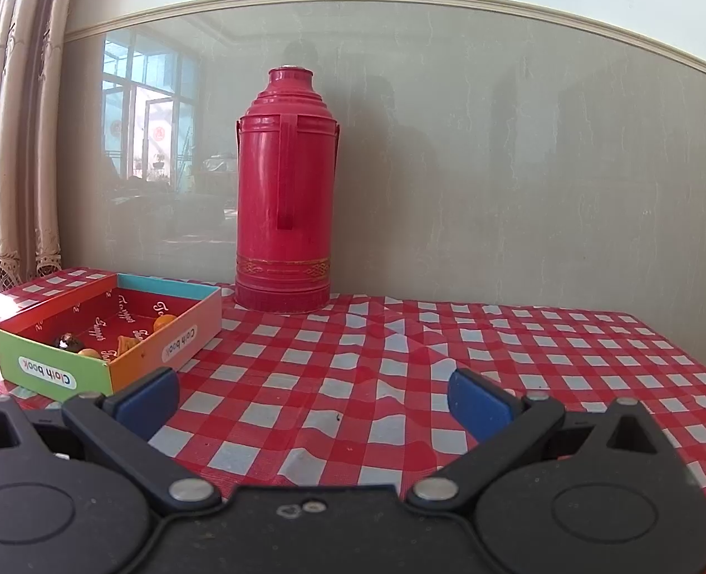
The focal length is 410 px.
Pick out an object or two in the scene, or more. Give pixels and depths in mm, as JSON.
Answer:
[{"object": "thermos", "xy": [285, 208], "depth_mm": 546}]

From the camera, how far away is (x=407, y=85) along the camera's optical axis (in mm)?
653

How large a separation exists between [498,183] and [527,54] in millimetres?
250

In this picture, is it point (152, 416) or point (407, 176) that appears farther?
point (407, 176)

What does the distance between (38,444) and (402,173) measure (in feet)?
2.258

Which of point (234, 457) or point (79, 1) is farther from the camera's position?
point (79, 1)

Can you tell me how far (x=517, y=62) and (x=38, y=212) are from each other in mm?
995

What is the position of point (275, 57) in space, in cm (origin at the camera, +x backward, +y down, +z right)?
(-65.9, -41.4, -13.3)

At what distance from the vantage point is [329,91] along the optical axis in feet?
2.190

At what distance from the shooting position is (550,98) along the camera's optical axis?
2.066 feet

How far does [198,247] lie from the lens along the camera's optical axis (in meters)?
0.754

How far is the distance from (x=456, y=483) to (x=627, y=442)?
0.049 metres

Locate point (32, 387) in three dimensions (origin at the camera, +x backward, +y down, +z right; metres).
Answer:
(-0.296, 0.098, -0.298)

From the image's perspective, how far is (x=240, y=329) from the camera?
0.532m

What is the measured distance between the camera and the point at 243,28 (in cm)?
64.9

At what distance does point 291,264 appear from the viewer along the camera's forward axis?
1.936ft

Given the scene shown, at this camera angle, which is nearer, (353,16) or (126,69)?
(353,16)

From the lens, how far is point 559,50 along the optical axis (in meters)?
0.604
